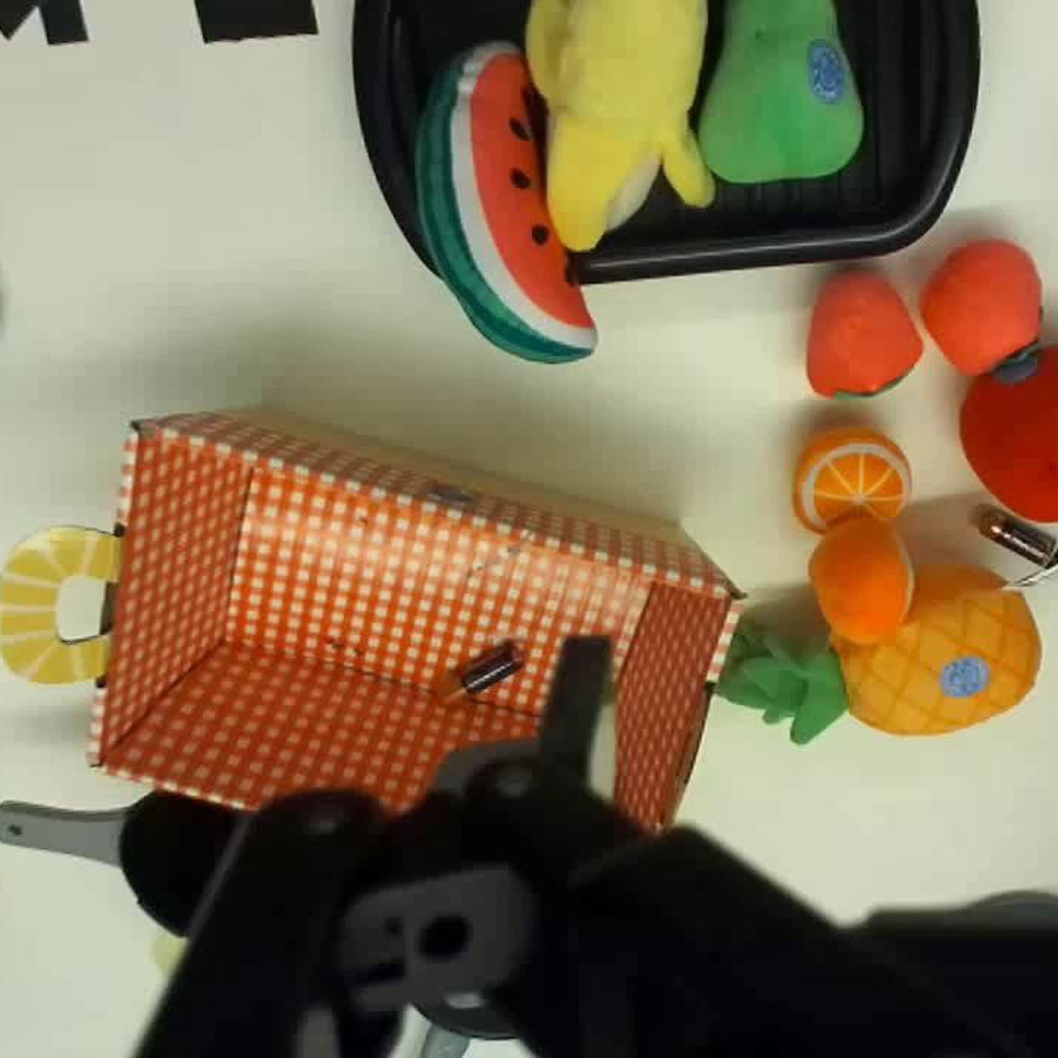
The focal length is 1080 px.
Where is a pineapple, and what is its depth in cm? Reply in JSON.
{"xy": [942, 663], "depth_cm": 50.2}
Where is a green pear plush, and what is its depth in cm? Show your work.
Pixel: (782, 97)
Edge pixels: (704, 93), (857, 93)
Apparent size = 857 − 704 = 153 px
True size ≈ 6.0 cm
Depth = focal length × true size / apparent size = 1080 × 6.0 / 153 = 42.4 cm
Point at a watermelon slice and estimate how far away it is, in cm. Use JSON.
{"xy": [500, 207], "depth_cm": 42.8}
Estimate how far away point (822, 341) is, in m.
0.47
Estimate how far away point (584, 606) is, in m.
0.57
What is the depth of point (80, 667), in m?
0.47
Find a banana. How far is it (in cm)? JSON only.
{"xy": [628, 88], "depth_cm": 41.6}
